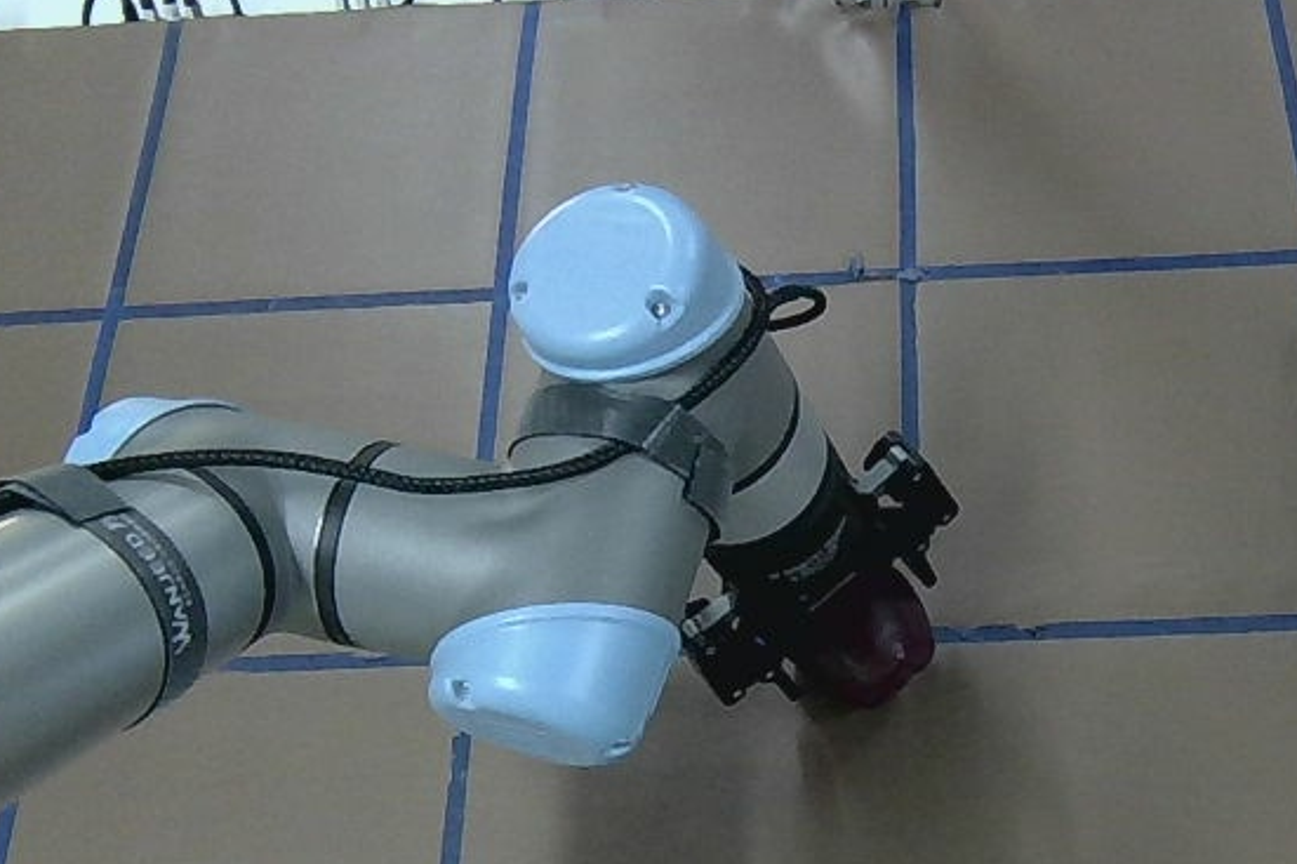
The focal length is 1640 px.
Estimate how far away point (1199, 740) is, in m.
0.85
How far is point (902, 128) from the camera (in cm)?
102.9
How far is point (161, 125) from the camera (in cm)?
106.2
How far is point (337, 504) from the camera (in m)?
0.56
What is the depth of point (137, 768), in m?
0.87
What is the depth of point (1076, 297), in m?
0.97
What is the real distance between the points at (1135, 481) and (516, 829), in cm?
38.5
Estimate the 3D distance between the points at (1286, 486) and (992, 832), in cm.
25.9
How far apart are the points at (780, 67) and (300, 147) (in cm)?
31.0
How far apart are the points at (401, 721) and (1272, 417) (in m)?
0.51
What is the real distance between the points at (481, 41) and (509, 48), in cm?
2.1
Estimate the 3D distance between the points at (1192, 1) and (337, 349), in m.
0.58
